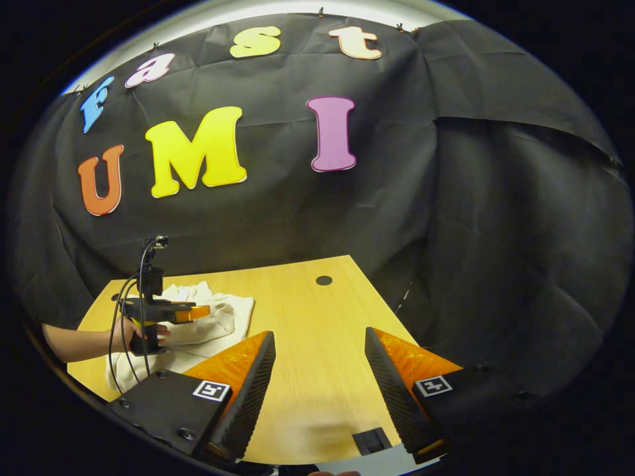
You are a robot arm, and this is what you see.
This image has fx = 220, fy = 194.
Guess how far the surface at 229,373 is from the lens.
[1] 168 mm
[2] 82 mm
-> [2] 82 mm
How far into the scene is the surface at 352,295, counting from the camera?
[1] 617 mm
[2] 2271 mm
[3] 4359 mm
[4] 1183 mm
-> [1] 617 mm
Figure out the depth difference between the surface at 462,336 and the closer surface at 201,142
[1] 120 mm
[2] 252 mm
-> [1] 120 mm
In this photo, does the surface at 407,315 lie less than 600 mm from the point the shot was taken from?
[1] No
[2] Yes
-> [1] No
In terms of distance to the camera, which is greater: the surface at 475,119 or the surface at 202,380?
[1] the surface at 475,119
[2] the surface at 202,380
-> [1] the surface at 475,119
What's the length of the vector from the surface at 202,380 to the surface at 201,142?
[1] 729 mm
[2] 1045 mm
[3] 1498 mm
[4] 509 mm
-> [1] 729 mm
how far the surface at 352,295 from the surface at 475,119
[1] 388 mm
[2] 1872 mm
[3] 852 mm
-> [3] 852 mm
